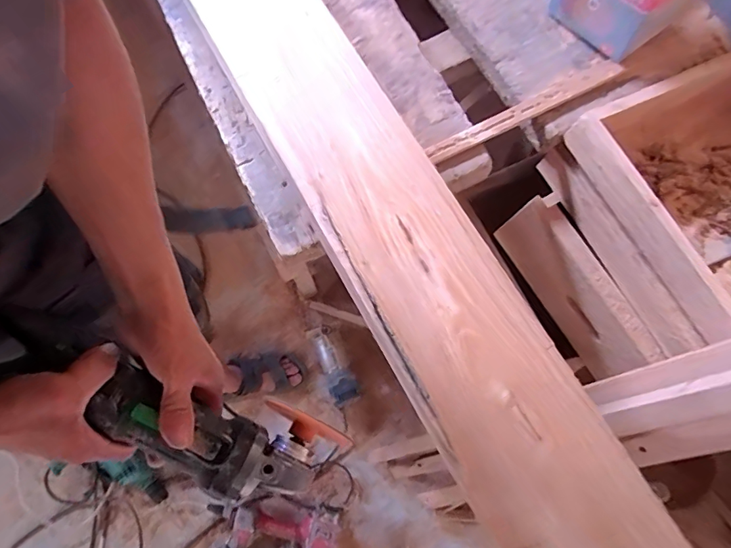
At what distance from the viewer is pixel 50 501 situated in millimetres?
1060

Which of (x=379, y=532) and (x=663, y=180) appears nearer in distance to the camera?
(x=663, y=180)

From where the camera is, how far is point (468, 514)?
1005mm

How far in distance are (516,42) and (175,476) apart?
1156 millimetres

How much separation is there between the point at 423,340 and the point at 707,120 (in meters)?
0.60

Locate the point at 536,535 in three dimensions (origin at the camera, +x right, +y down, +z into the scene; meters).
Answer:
(0.147, 0.227, 0.392)

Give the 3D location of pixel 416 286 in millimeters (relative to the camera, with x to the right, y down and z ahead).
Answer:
(51, 14, 469)

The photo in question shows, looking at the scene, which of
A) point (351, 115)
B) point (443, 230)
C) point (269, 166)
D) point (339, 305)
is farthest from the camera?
point (339, 305)

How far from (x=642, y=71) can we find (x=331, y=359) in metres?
0.82

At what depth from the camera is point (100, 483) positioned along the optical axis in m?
1.07

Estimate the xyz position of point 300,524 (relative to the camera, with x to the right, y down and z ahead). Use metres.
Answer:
(-0.151, 0.579, 1.017)

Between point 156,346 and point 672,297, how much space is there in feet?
1.94

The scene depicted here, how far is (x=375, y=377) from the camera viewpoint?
48.58 inches

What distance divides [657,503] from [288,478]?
32.1cm

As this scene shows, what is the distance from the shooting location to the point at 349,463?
43.85 inches

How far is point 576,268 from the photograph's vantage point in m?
0.66

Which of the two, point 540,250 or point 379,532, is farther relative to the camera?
point 379,532

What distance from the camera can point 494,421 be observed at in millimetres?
426

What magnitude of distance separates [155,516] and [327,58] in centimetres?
112.6

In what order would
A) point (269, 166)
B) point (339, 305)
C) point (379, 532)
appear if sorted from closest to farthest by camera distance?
point (269, 166), point (379, 532), point (339, 305)

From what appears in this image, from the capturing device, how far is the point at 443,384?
17.18 inches

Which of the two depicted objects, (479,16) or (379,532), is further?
(379,532)

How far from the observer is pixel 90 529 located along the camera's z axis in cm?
105.3
